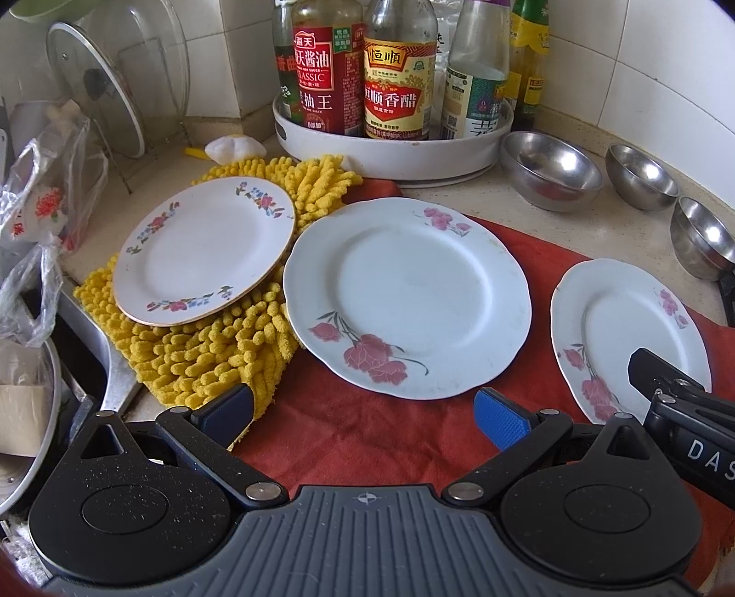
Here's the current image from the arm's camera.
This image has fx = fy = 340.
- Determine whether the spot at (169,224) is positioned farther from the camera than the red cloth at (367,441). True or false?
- True
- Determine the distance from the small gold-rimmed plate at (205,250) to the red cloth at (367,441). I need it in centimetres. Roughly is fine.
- 20 cm
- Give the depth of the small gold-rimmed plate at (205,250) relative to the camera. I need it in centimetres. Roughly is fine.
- 26 cm
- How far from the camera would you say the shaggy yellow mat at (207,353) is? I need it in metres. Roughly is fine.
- 0.20 m
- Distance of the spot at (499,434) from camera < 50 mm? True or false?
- False
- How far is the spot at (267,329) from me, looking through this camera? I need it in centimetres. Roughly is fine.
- 21 cm
